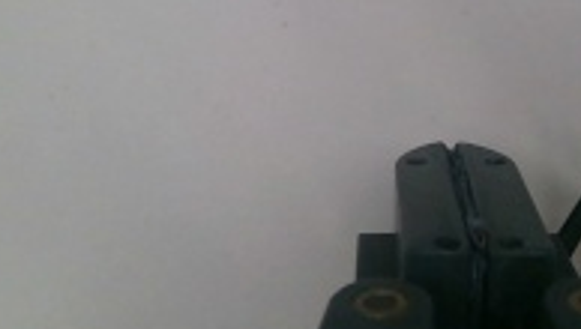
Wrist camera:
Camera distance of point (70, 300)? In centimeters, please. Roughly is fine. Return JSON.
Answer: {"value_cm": 13}
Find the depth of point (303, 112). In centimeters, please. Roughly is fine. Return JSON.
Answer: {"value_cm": 13}
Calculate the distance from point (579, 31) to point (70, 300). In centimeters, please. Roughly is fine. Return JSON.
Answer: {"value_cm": 11}
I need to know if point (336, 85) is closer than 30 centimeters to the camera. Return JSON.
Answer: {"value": true}
